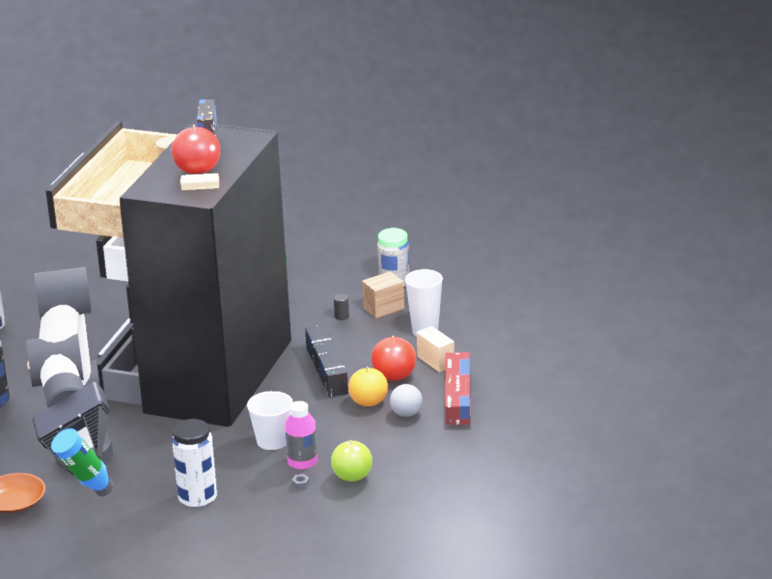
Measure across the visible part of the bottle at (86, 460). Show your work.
Real size ≈ 4.4 cm
Edges: (72, 473), (95, 453)
Apparent size = √((95 − 72)² + (473 − 453)²) = 30 px
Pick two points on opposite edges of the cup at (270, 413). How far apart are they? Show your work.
Real size ≈ 10.1 cm
Edges: (270, 392), (270, 449)
Apparent size = 449 − 392 = 57 px
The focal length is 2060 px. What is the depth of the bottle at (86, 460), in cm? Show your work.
Distance from the camera = focal length × real size ÷ apparent size = 2060 × 4.4 ÷ 30 = 302.1 cm
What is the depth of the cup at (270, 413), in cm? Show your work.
Distance from the camera = focal length × real size ÷ apparent size = 2060 × 10.1 ÷ 57 = 365.0 cm
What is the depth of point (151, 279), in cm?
354.0
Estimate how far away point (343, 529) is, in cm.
337.1
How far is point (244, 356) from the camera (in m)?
3.667
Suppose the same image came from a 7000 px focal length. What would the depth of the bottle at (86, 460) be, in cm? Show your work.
Distance from the camera = focal length × real size ÷ apparent size = 7000 × 4.4 ÷ 30 = 1026.7 cm
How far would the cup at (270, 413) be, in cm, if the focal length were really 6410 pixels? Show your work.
Distance from the camera = focal length × real size ÷ apparent size = 6410 × 10.1 ÷ 57 = 1135.8 cm
